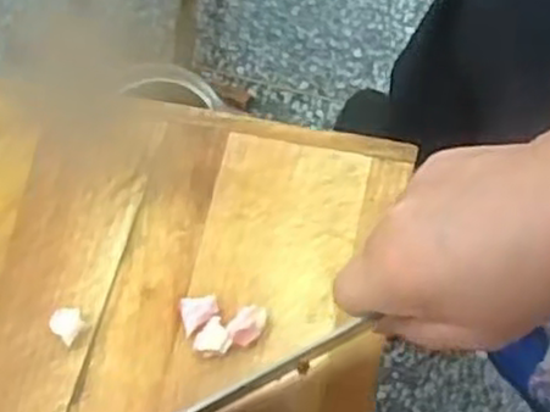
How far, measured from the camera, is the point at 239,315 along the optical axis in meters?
0.492

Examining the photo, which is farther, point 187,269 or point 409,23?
point 409,23

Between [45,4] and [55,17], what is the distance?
2.9 cm

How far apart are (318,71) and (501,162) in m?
0.750

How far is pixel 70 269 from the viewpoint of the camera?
51.0cm

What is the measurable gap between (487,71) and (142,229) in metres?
0.294

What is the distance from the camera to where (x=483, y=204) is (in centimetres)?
35.5

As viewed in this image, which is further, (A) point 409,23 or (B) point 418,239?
(A) point 409,23

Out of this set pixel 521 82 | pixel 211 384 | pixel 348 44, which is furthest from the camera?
pixel 348 44

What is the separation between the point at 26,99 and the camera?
56.4 centimetres

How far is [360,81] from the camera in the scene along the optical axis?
1099mm

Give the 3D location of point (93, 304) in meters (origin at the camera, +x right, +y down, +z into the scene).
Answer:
(-0.105, 0.057, 0.503)

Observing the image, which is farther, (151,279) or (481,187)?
(151,279)

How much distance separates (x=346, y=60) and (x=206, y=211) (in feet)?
2.064

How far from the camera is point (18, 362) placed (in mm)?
494

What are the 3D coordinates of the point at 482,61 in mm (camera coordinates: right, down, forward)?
(153, -107, 649)

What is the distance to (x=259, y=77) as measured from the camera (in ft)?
3.599

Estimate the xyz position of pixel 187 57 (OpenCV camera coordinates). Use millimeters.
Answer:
(-111, -187, 1108)

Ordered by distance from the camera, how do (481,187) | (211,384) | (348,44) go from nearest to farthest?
(481,187) < (211,384) < (348,44)

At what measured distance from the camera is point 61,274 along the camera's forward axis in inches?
20.07

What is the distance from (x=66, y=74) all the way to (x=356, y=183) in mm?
689

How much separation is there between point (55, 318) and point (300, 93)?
0.648 m

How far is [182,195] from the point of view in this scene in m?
0.525
